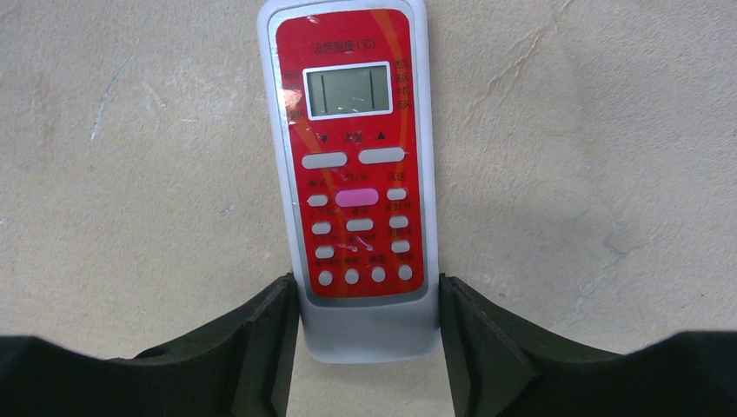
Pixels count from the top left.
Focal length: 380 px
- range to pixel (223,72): 5.3in
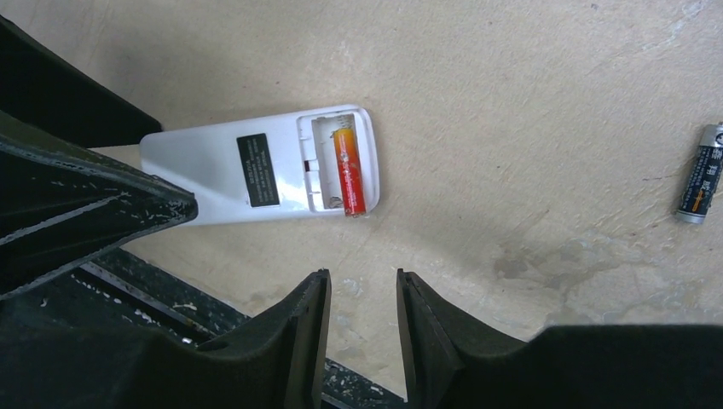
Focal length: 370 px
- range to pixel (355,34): 7.1in
